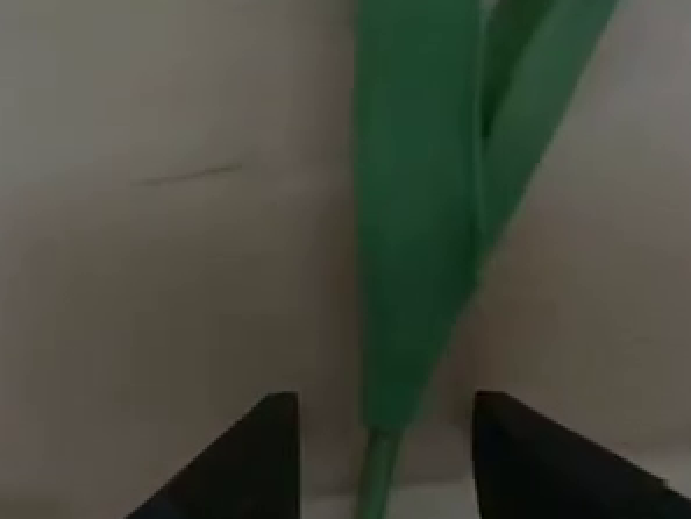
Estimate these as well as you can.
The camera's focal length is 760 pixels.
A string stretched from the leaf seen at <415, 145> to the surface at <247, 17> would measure 2.8cm.
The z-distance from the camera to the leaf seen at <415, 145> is 9.4cm.
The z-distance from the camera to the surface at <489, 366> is 10.9cm.
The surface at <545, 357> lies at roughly 10.9cm from the camera.
